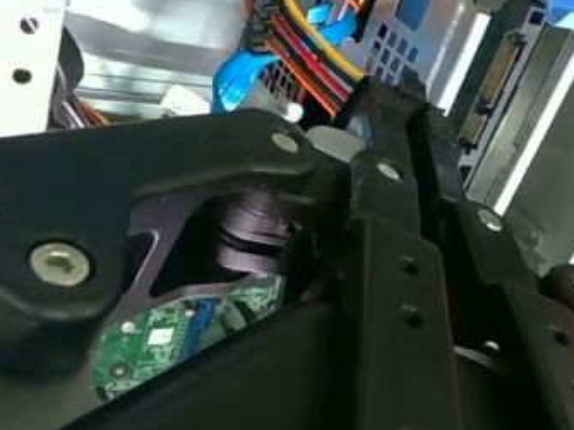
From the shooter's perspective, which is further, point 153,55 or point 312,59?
point 153,55

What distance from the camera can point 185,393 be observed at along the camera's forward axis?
7.0 centimetres

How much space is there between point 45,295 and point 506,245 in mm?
81

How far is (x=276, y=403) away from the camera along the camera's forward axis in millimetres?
73

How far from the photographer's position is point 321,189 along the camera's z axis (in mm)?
117

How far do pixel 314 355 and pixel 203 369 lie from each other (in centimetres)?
1.4

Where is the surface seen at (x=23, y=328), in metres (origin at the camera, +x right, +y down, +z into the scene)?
(-0.025, 0.011, 0.068)

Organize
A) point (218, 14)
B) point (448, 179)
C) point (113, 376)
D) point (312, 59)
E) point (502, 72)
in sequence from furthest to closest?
point (113, 376), point (218, 14), point (502, 72), point (312, 59), point (448, 179)

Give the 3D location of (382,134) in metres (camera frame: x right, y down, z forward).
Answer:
(0.020, -0.017, 0.138)

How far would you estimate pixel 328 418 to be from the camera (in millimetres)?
72

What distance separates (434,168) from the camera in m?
0.136

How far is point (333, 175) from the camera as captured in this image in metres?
0.121

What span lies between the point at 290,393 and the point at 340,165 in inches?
2.26

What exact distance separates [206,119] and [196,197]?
16 millimetres

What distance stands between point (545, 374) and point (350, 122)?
0.079 m

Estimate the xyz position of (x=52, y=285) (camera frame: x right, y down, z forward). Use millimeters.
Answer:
(-23, 7, 71)

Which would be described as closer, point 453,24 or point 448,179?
point 448,179

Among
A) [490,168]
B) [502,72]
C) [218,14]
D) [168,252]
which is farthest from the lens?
[218,14]

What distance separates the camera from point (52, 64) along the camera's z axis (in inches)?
5.19

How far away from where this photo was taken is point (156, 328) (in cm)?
40.1

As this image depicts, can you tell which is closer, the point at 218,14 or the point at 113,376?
the point at 218,14

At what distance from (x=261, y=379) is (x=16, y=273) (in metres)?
0.027

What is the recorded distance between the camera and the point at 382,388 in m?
0.070
